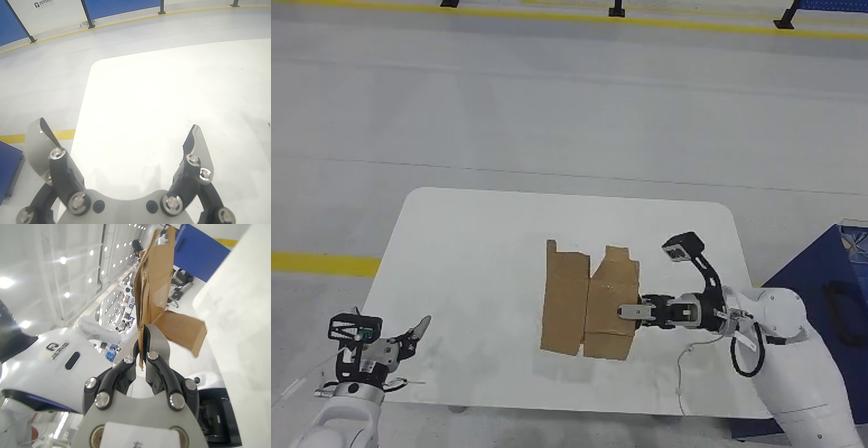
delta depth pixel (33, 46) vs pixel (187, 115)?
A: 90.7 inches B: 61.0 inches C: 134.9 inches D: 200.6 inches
A
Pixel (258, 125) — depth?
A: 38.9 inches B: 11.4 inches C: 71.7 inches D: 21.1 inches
B
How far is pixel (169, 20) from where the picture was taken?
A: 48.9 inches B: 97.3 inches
B
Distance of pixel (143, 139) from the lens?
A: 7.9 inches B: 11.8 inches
B
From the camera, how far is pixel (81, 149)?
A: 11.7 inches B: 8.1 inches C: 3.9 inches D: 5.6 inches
A
